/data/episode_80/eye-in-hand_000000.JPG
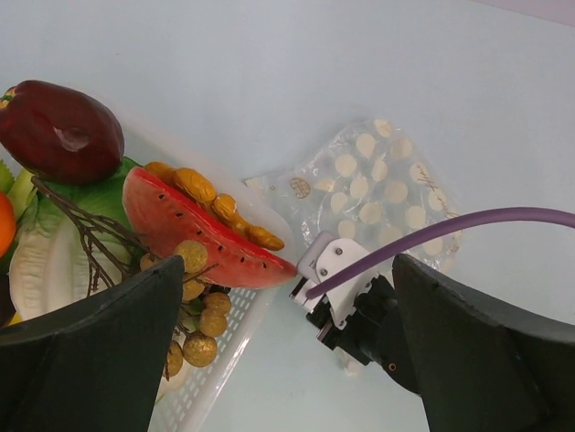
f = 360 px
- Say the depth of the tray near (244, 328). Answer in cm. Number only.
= 30.7
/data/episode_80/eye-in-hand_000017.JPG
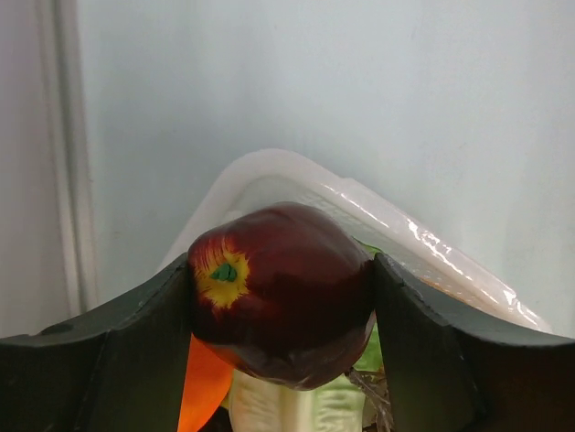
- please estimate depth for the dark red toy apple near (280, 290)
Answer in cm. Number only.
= 11.6
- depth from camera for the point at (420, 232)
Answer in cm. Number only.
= 32.1
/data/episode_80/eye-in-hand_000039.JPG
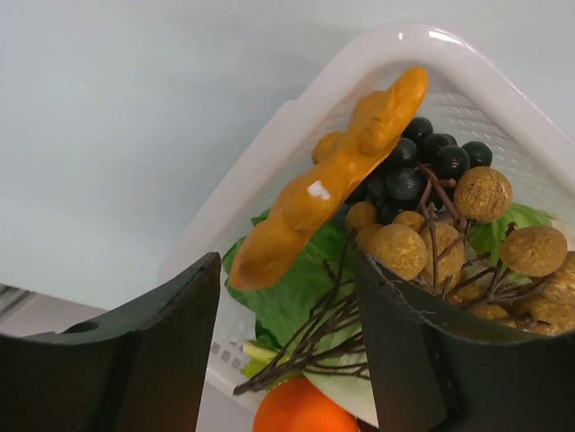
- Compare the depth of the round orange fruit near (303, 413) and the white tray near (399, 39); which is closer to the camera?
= white tray
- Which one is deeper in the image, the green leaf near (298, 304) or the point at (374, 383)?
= green leaf near (298, 304)
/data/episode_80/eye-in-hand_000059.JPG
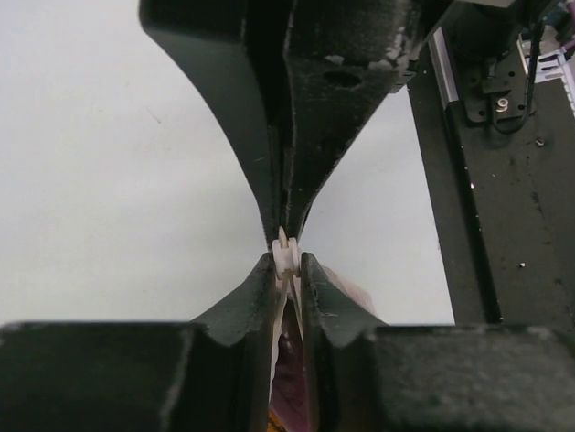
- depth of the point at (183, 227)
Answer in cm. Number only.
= 39.7
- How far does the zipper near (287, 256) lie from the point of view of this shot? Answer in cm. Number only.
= 14.2
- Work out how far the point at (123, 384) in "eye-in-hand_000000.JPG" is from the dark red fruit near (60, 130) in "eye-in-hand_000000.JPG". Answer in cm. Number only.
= 22.3
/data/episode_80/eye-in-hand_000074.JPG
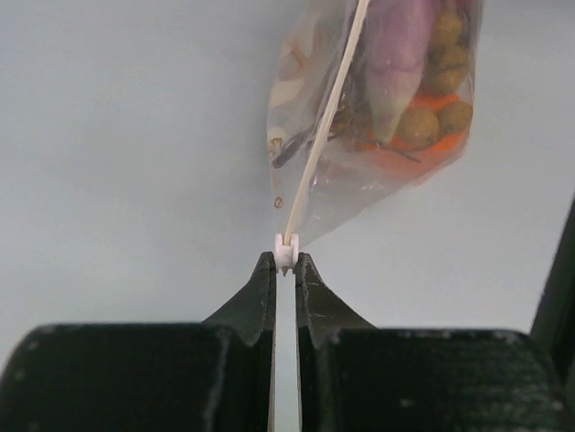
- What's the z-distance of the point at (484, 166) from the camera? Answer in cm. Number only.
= 33.4
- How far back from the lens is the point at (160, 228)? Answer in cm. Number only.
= 34.7
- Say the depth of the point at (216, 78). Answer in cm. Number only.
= 35.2
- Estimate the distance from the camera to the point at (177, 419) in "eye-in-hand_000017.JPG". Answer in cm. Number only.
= 11.5
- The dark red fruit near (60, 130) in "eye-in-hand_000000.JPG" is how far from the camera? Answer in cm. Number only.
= 25.3
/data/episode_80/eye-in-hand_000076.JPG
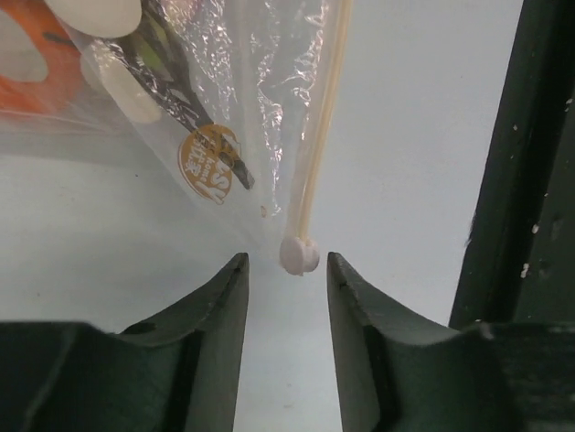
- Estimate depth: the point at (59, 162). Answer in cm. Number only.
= 18.5
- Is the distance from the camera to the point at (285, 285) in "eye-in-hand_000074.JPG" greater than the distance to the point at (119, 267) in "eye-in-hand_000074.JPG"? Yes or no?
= no
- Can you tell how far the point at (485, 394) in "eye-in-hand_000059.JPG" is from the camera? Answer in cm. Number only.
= 3.0
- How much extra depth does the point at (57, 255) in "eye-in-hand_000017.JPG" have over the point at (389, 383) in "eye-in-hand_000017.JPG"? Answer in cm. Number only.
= 15.5
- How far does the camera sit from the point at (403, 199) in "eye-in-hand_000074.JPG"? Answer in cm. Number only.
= 33.7
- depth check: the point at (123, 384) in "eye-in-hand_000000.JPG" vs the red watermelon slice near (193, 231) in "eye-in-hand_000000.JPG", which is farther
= red watermelon slice near (193, 231) in "eye-in-hand_000000.JPG"
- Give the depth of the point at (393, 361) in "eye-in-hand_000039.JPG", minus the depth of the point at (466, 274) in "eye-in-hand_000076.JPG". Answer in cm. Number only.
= -13.4
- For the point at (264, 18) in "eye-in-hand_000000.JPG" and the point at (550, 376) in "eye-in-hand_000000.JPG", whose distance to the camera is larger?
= point at (264, 18) in "eye-in-hand_000000.JPG"
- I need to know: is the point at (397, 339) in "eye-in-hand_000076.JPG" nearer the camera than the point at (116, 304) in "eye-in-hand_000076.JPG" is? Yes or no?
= yes
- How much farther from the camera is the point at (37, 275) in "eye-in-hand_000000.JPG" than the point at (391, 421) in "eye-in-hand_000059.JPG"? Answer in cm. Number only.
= 22.1
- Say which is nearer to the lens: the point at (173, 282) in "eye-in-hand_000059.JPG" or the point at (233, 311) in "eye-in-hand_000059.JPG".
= point at (233, 311) in "eye-in-hand_000059.JPG"
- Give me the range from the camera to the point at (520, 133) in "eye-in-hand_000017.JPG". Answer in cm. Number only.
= 32.0
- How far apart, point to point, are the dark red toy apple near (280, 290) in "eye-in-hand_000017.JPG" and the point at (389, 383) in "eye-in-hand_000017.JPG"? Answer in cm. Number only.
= 5.4
